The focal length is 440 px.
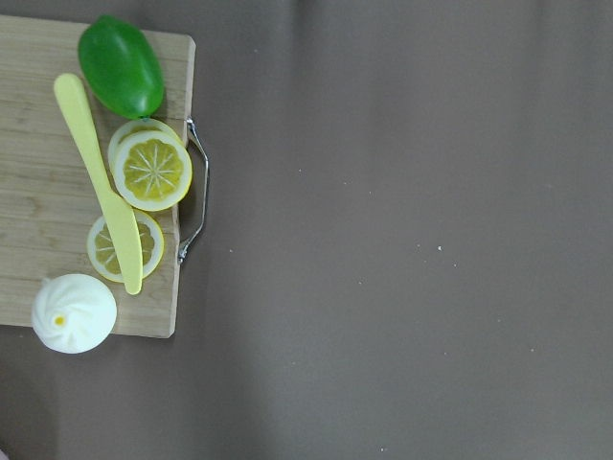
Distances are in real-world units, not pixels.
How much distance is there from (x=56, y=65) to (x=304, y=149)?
7.92 inches

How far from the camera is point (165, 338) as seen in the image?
1.225 feet

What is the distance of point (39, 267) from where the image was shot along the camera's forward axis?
35.0 cm

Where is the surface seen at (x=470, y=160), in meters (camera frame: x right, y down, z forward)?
(0.139, -0.058, 0.378)

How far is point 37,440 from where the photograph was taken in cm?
37.2

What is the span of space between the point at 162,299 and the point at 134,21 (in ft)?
0.737

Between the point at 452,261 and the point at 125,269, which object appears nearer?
the point at 125,269

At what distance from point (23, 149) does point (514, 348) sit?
1.443 feet

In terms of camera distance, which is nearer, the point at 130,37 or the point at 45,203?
the point at 130,37

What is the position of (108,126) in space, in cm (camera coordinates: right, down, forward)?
(-15.4, -8.0, 34.4)

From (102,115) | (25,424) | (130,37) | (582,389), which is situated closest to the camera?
(130,37)

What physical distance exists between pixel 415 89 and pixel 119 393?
1.172 ft

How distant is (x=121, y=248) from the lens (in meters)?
0.343

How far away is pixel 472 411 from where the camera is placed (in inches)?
15.48

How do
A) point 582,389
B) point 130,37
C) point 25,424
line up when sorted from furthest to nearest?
point 582,389
point 25,424
point 130,37

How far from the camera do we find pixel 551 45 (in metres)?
0.375

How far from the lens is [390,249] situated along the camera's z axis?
0.379 m

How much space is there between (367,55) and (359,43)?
1.1 centimetres

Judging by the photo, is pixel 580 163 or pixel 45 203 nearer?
pixel 45 203

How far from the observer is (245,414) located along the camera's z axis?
1.251 feet

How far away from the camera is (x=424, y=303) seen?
38.4 centimetres

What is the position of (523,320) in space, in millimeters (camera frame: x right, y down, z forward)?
(190, 81, 390)

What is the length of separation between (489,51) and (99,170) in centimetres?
33.2
